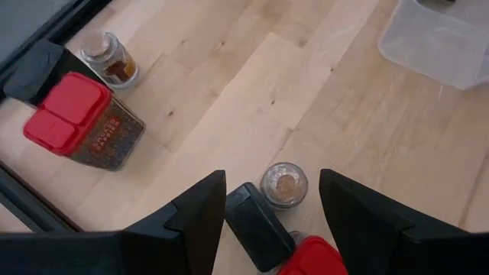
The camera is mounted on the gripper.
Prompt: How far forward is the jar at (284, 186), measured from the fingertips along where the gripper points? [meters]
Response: approximately 0.082 meters

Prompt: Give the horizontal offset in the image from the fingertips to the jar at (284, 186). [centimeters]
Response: right: 2.1 centimeters

